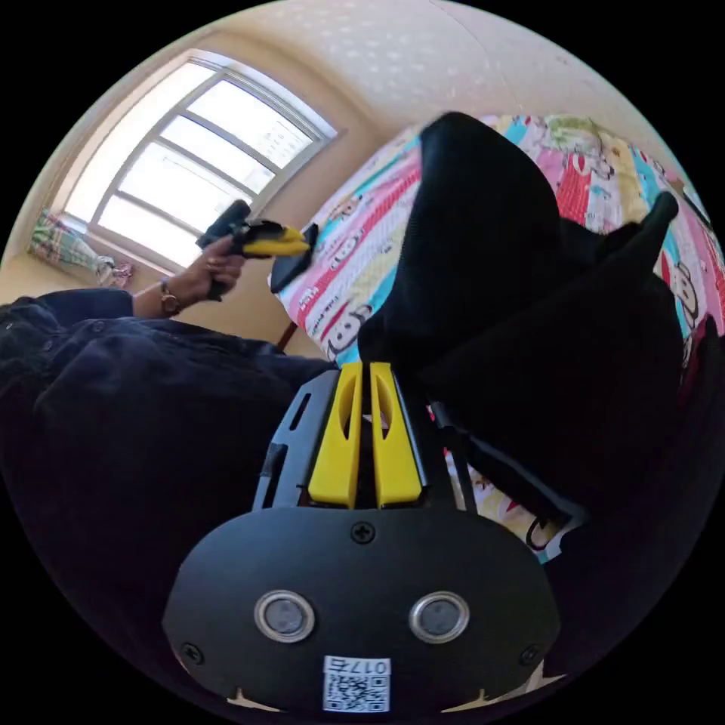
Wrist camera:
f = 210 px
The z-distance from the camera to the surface at (x=338, y=480) is 6 centimetres.
The photo places the surface at (x=295, y=455) at a depth of 7 centimetres.
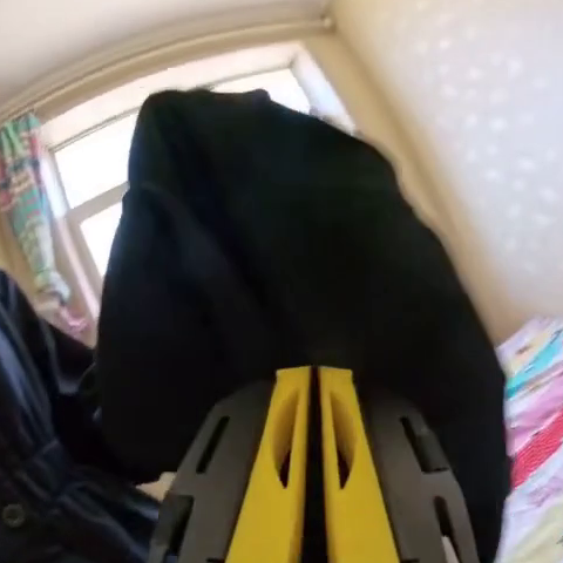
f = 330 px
The z-distance from the camera to the surface at (x=380, y=129) is 203 centimetres.
The photo places the surface at (x=359, y=519) at a depth of 6 centimetres.
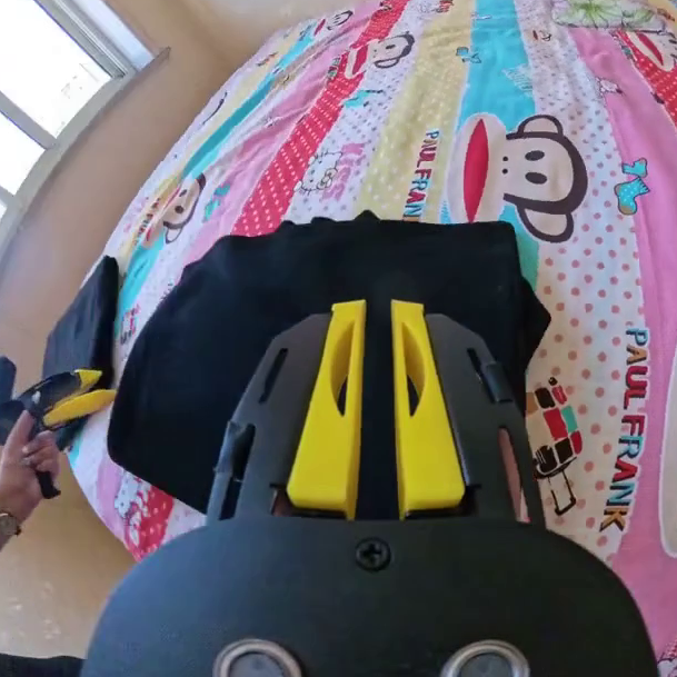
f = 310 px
The z-distance from the camera to the surface at (x=578, y=252) is 23 centimetres.
The photo places the surface at (x=406, y=35) at a depth of 50 centimetres.
